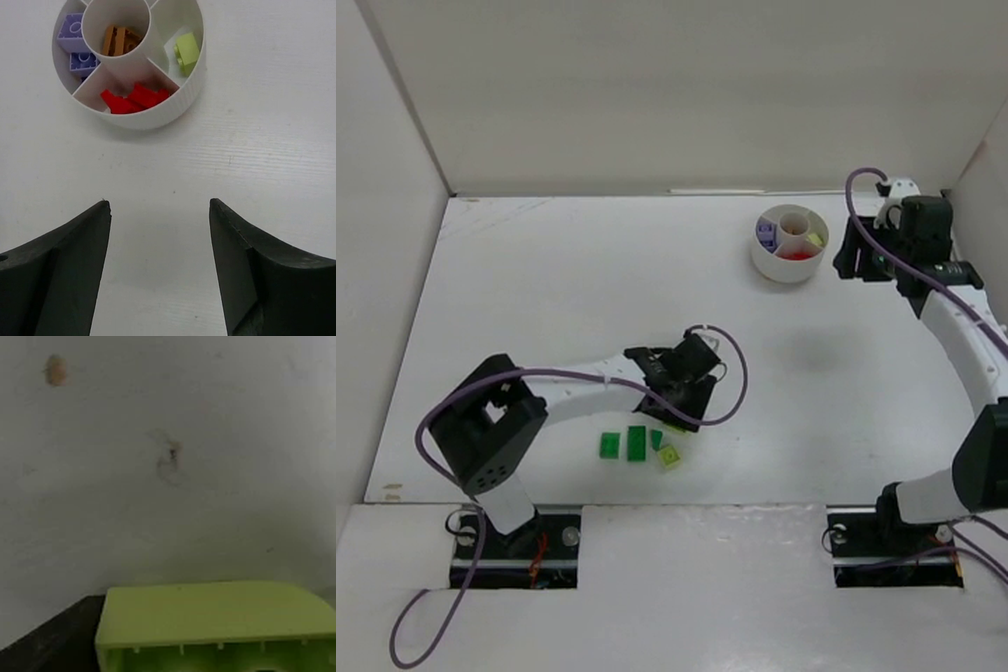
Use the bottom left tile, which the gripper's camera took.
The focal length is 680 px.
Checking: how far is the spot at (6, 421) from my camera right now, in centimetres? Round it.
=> 13
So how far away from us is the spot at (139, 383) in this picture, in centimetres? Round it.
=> 13
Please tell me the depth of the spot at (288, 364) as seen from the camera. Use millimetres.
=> 126
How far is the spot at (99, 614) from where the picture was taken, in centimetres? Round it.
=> 14
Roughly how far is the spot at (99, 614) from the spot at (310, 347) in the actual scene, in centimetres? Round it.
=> 7
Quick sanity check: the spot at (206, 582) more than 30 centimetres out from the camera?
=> no
